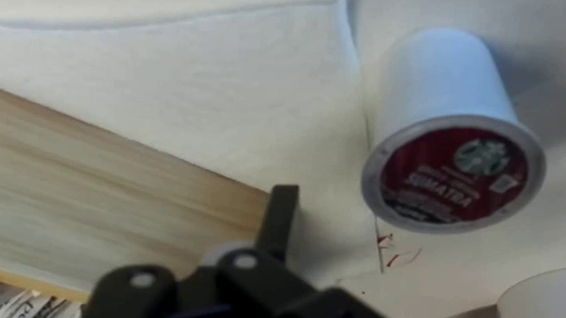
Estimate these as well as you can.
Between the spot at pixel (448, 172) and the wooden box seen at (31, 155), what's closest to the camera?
That's the spot at pixel (448, 172).
